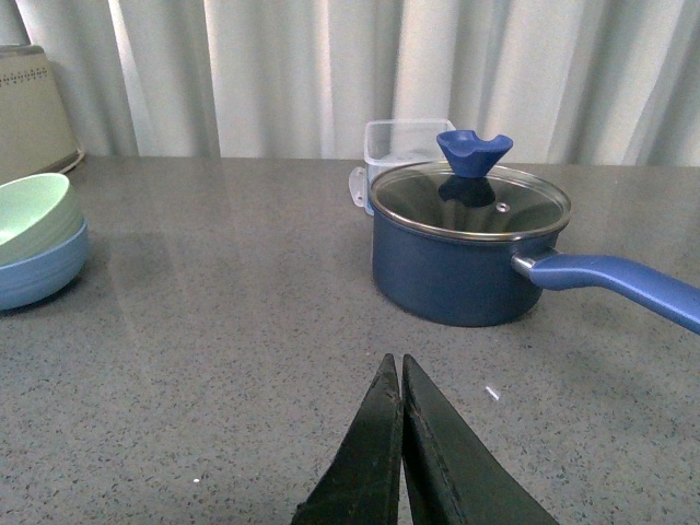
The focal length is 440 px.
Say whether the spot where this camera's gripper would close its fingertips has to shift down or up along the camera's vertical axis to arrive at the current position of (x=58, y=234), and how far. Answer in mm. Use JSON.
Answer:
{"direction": "up", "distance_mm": 51}

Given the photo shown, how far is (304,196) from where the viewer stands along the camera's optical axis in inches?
24.42

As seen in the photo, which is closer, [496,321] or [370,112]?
[496,321]

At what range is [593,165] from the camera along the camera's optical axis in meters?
0.73

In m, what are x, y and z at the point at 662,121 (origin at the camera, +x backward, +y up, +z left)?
(-0.744, 0.252, -0.538)

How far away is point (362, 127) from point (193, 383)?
554mm

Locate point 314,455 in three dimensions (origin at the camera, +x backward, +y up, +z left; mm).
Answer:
(-261, -113, 22)

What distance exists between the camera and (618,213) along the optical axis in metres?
0.57

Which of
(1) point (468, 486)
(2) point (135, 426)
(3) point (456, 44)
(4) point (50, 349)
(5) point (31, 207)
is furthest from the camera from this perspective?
(3) point (456, 44)

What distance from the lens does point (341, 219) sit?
554 millimetres

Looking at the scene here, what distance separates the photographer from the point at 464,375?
1.042 ft

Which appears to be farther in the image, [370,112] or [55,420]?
[370,112]

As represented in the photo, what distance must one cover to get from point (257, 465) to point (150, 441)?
72 millimetres

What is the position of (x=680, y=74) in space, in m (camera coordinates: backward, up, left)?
(-0.706, 0.316, -0.540)

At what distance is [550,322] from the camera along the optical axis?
37.0 cm

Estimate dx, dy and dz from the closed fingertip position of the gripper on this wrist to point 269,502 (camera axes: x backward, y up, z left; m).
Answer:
(-0.136, -0.106, 0.052)

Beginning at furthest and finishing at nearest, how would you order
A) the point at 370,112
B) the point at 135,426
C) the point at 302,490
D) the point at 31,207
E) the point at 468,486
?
the point at 370,112, the point at 31,207, the point at 135,426, the point at 302,490, the point at 468,486

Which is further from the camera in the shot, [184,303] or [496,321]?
[184,303]

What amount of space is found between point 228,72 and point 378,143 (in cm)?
27.3

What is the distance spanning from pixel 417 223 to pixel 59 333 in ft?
1.00

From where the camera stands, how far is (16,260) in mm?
345

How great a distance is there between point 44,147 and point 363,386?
0.66 m

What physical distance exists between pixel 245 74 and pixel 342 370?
579mm

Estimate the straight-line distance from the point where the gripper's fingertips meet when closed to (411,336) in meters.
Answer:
0.26

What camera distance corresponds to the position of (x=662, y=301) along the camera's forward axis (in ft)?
0.77

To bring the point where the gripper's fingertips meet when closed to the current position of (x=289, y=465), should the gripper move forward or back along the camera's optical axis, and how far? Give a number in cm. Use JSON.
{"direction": "forward", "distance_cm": 15.5}

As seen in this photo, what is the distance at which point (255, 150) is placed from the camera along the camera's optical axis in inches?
30.79
